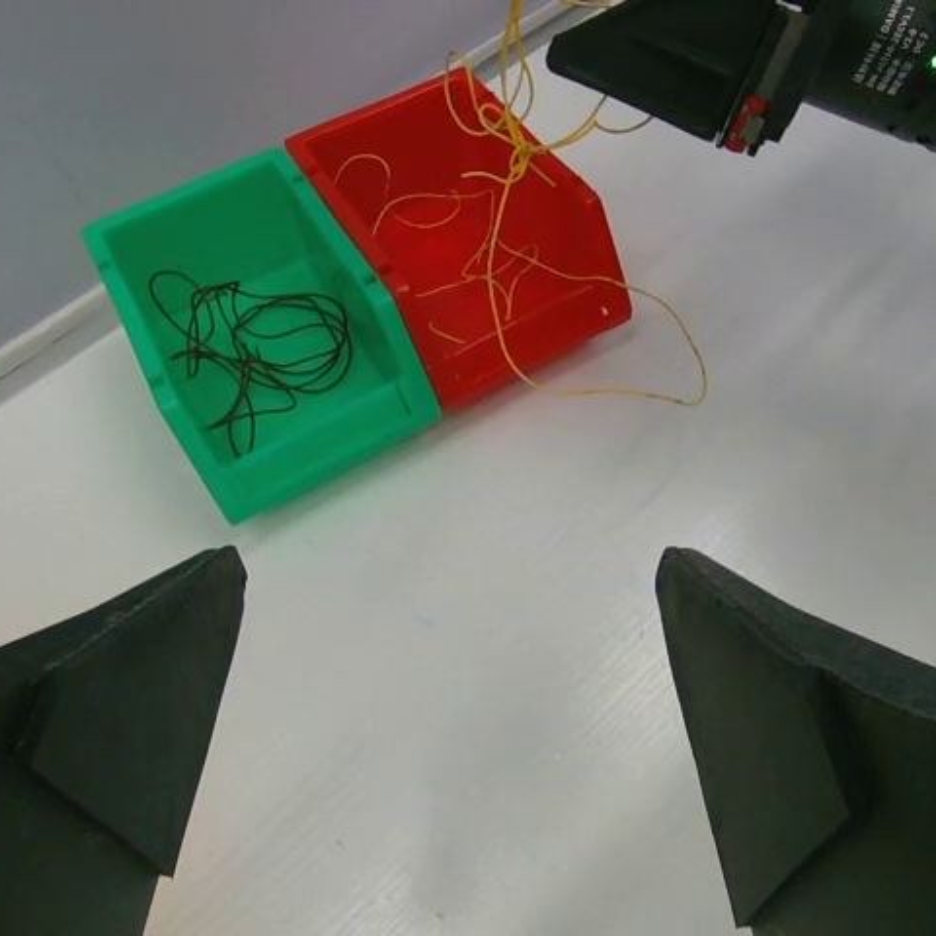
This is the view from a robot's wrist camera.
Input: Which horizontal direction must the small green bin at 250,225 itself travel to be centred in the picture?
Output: right
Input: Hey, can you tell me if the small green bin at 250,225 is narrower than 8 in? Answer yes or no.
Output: yes
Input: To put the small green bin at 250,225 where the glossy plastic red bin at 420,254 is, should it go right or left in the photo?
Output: right
